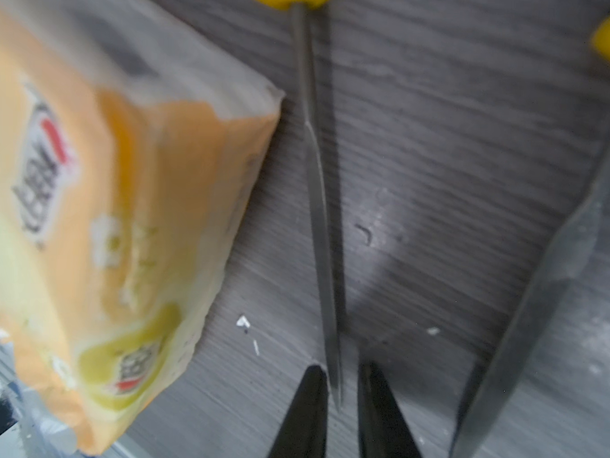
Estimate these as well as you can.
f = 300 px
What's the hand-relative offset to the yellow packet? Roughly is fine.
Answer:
Looks like 4 centimetres left, 8 centimetres up and 2 centimetres back.
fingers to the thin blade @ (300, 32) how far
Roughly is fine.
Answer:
Estimated at 9 centimetres.
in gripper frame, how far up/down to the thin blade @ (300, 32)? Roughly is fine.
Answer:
In gripper coordinates, the vertical correction needed to align with the thin blade @ (300, 32) is 9 centimetres up.
